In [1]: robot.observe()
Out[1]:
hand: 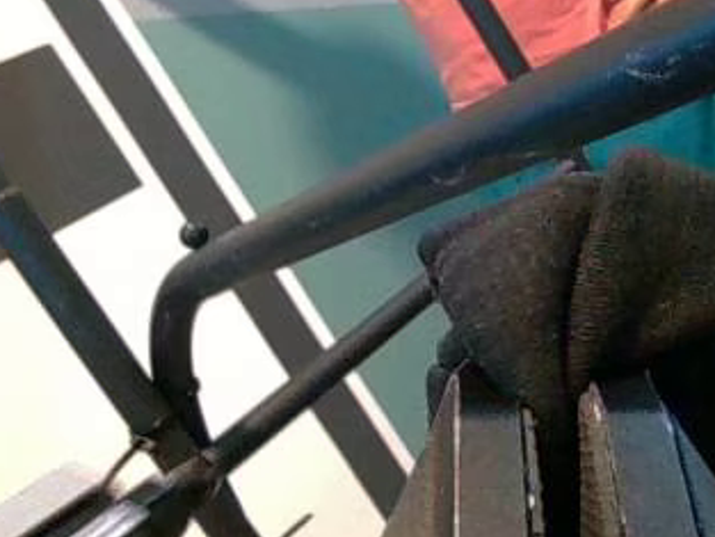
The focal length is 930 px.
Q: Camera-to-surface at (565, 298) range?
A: Maybe 90 mm.
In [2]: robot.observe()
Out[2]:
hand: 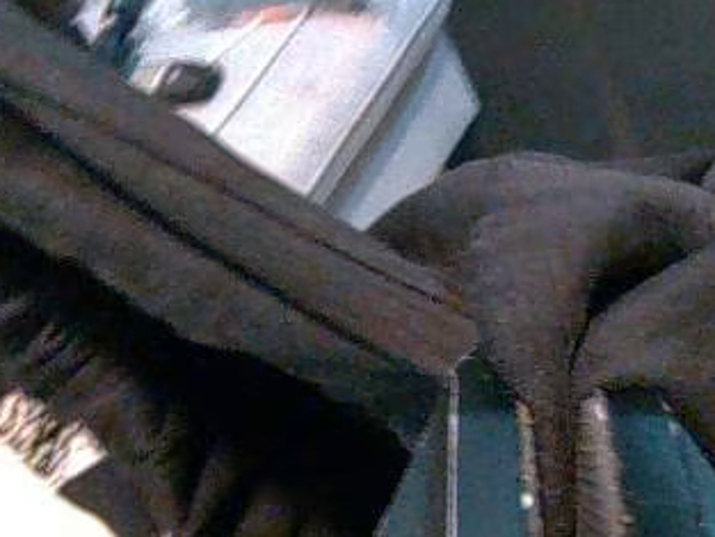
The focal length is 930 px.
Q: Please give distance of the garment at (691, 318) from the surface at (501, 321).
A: Around 22 mm.
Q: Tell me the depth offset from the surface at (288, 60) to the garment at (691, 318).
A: Around -776 mm, I think.
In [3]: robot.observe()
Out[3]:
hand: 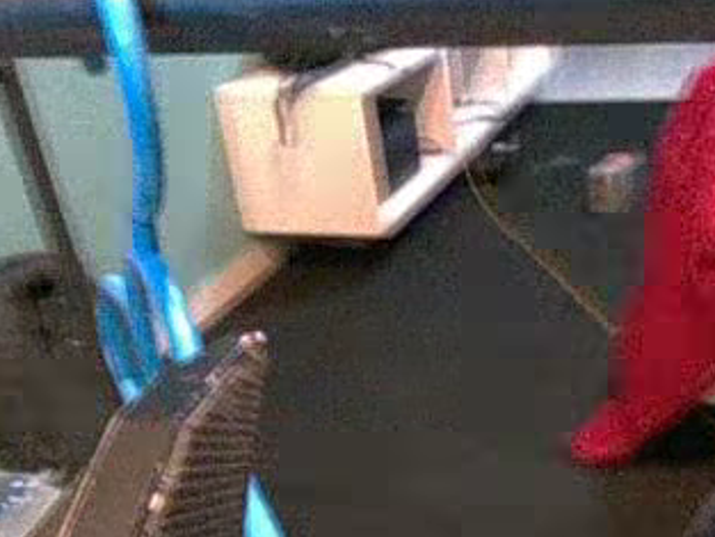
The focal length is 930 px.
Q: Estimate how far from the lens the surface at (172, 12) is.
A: It's 178 mm away.
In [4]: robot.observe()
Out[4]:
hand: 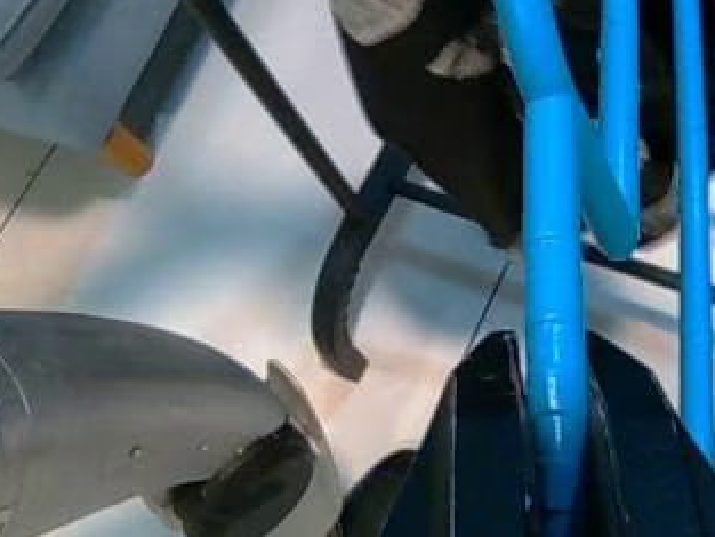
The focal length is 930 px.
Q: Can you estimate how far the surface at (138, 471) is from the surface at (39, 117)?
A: They're about 472 mm apart.
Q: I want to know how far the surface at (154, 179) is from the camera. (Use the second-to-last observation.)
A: Roughly 184 mm.
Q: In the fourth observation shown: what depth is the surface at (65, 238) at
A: That's 1064 mm.
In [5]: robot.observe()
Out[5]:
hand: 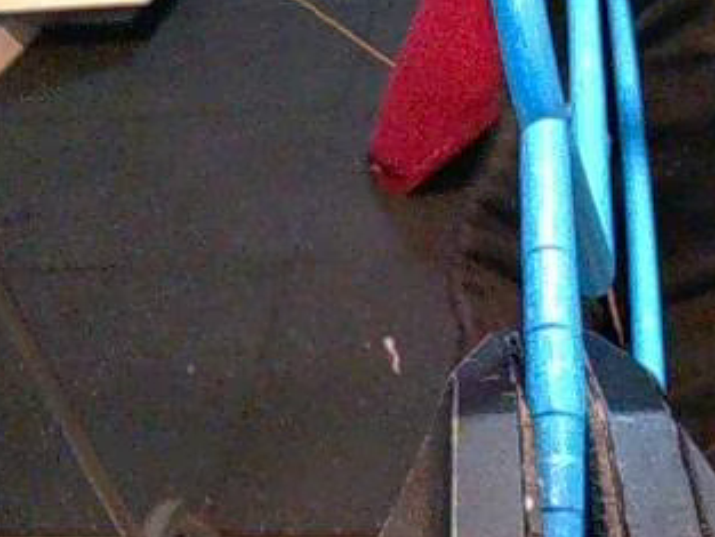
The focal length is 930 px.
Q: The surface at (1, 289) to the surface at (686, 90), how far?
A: 645 mm or so.
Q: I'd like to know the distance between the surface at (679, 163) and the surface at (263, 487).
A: ~954 mm
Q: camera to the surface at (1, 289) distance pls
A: Close to 712 mm.
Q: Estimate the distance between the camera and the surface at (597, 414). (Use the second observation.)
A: About 81 mm from the camera.
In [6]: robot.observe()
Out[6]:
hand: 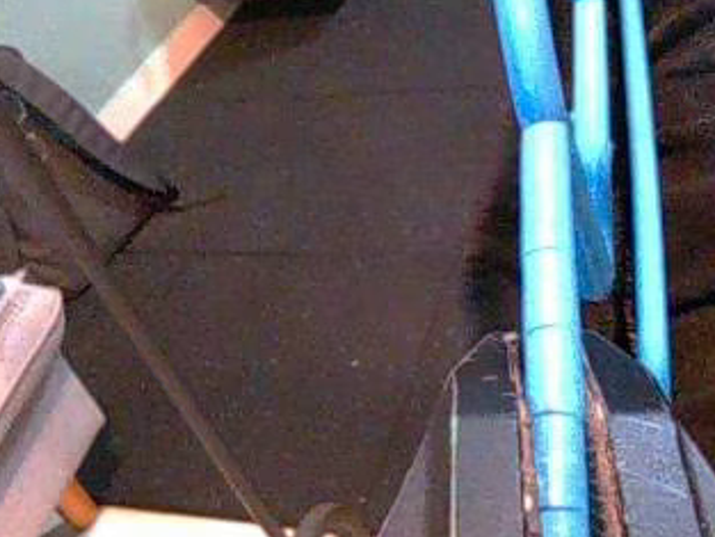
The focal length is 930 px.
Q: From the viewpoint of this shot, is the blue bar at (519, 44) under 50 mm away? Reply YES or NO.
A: NO
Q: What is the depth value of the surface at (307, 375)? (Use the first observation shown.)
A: The depth is 419 mm.
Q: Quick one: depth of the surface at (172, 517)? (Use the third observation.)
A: Somewhere near 79 mm.
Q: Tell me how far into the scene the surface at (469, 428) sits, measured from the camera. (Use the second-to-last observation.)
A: That's 84 mm.
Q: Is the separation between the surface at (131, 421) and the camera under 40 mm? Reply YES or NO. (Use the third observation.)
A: NO
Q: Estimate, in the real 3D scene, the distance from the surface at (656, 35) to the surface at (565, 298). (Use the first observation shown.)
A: Around 66 mm.
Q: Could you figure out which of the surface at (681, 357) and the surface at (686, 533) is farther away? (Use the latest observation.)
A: The surface at (681, 357) is further.
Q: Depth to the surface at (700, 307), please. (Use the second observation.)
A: 97 mm from the camera.
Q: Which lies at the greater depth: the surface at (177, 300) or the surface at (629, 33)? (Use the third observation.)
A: The surface at (177, 300) is more distant.
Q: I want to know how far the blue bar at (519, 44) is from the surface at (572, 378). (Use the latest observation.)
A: The distance is about 31 mm.
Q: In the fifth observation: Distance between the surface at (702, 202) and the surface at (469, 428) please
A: Roughly 79 mm.
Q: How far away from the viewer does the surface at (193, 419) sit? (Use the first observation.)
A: It's roughly 381 mm from the lens.
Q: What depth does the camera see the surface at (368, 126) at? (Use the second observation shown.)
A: 931 mm, roughly.
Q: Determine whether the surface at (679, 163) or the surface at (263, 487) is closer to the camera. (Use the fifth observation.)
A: The nearer one is the surface at (679, 163).
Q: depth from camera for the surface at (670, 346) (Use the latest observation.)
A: Depth: 128 mm.
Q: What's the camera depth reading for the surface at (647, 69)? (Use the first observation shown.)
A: That's 139 mm.
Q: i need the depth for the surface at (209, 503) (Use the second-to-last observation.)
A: Looks like 1054 mm.
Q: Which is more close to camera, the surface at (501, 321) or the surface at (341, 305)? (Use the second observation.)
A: The surface at (501, 321) is the nearer one.
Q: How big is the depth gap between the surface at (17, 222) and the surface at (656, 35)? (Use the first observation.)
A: I'd say 248 mm.
